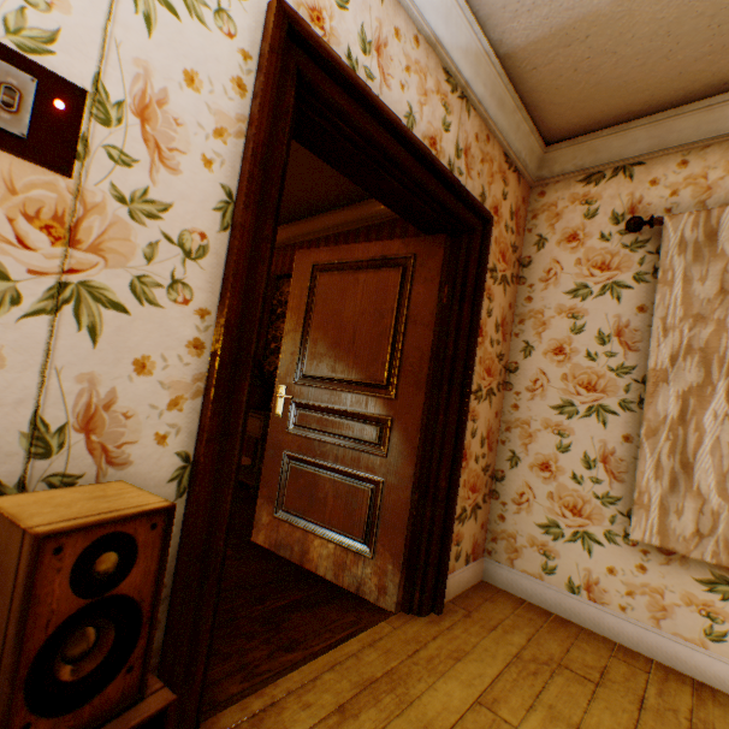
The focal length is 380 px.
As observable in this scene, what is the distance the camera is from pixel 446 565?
7.52ft

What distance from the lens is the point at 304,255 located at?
9.78 ft

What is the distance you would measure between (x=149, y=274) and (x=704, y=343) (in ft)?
8.75

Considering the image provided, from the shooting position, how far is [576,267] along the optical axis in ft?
8.89

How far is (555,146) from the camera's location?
2809 mm

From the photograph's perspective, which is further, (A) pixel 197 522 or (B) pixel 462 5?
(B) pixel 462 5

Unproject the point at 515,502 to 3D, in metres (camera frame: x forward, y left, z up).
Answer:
(2.74, -1.07, -0.98)

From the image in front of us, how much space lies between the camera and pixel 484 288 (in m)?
2.42

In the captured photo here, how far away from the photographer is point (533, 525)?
264 centimetres

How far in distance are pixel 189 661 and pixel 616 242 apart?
3126mm

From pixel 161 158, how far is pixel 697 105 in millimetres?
2941

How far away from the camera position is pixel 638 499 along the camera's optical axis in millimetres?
2209

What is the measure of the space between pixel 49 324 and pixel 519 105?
278 cm

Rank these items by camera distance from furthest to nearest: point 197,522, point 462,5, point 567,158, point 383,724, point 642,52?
1. point 567,158
2. point 642,52
3. point 462,5
4. point 383,724
5. point 197,522

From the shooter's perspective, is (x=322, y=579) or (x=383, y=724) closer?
(x=383, y=724)

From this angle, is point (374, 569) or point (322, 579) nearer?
point (374, 569)

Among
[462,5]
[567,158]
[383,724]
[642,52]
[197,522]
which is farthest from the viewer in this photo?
[567,158]

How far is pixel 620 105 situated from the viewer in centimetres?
242

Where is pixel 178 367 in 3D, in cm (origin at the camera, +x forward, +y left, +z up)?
(111, 54, -1)

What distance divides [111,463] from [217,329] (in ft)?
1.52

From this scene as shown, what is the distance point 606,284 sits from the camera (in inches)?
101

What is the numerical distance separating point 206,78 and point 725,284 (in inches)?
103

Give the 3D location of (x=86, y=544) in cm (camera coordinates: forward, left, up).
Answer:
(65, 48, -31)
